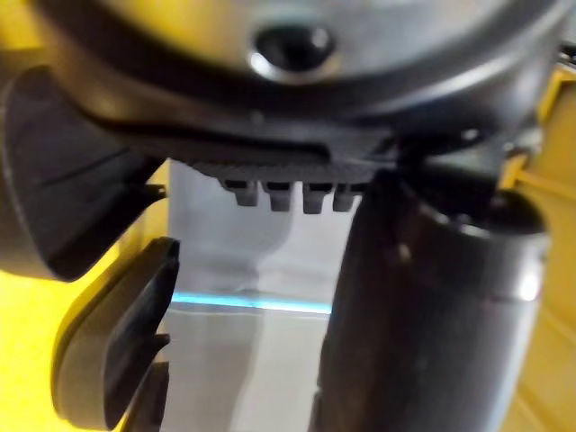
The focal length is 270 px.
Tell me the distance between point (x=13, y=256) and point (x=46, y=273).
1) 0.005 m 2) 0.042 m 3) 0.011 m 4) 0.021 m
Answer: 4
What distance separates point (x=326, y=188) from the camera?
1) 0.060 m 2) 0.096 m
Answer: 2
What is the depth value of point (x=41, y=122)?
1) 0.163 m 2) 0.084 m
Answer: 1
